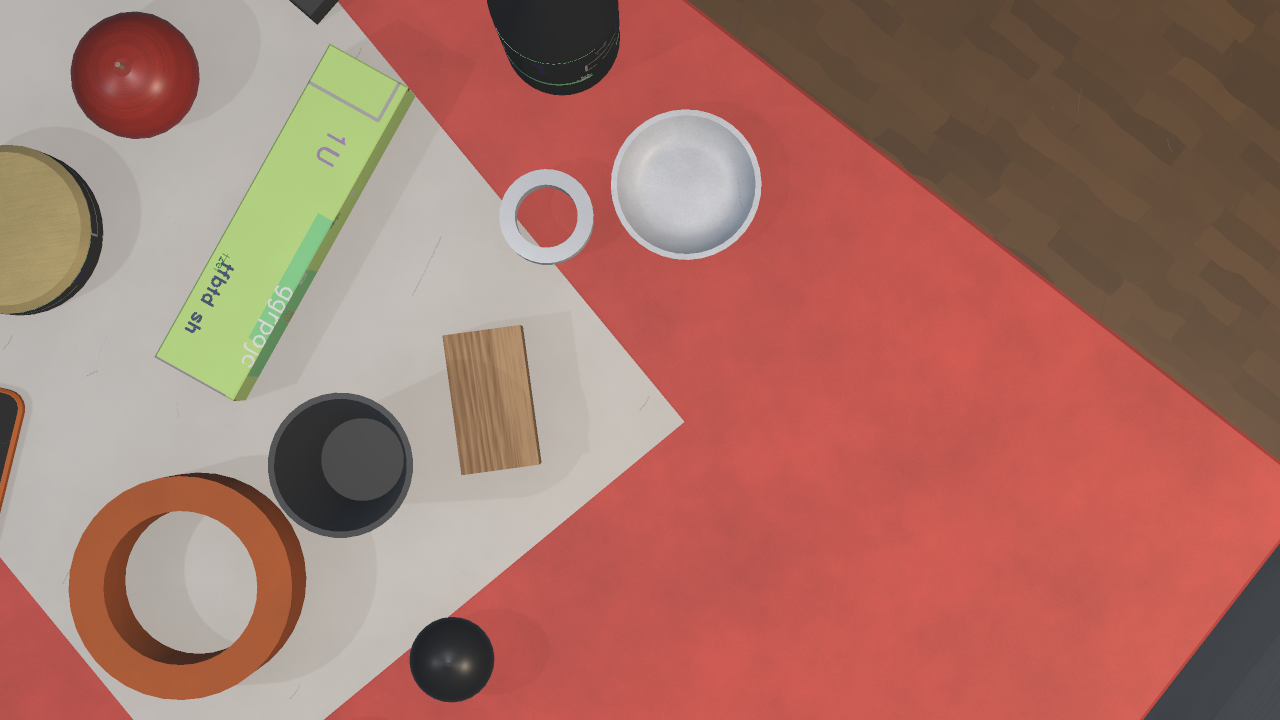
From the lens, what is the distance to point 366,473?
117.4 cm

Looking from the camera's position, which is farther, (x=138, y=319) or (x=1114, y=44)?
(x=1114, y=44)

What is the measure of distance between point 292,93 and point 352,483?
0.668 feet

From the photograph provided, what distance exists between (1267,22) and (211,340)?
116.5 cm

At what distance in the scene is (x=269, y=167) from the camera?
3.748ft

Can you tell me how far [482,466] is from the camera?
1.151 metres

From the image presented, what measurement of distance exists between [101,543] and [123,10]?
276 mm

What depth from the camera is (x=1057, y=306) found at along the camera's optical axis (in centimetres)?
118.1

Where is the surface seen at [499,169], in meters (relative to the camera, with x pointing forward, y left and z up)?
(1.182, 0.073, 0.098)

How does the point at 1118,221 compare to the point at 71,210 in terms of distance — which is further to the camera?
the point at 1118,221

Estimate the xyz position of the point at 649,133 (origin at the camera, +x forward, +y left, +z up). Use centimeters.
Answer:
(117.1, -0.5, 11.6)

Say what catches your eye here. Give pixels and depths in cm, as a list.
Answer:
- bowl (686, 184): 117.8 cm

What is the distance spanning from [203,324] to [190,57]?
134mm

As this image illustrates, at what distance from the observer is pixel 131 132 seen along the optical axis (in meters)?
1.141

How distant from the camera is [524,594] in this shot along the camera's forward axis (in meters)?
1.179

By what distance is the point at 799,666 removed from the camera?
1.179 meters

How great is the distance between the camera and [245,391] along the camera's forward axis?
1.163 m
